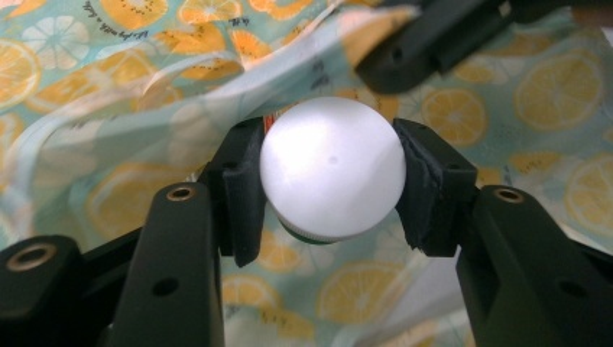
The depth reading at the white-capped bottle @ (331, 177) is 7.7 cm.
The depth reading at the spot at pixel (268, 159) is 8.2 cm.
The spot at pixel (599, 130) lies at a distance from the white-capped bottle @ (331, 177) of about 20.8 cm.
